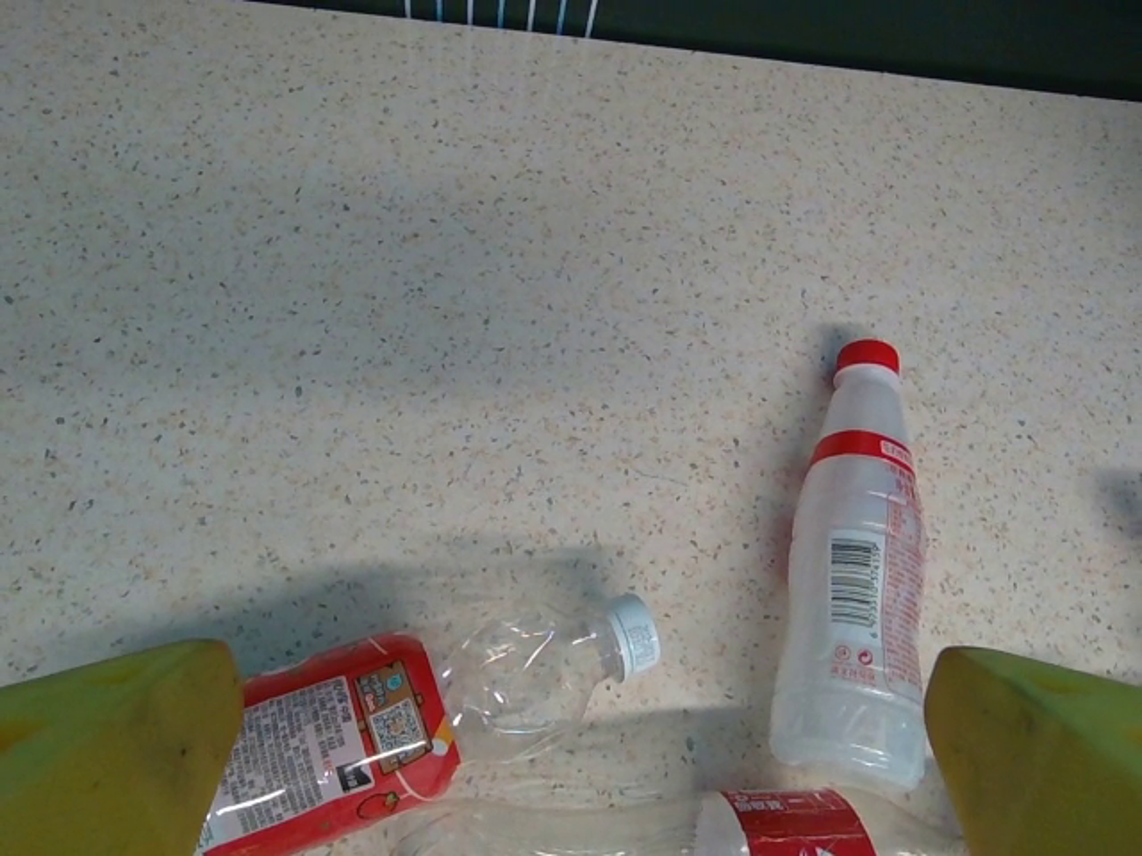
Who is nearer to the camera, the red-capped white bottle near <846, 703> or the red cap? the red-capped white bottle
need width of the red-capped white bottle near <846, 703> 0.051 m
What's the length of the vector from the red cap near <866, 352> to the red-capped white bottle near <846, 703>? 0.175 m
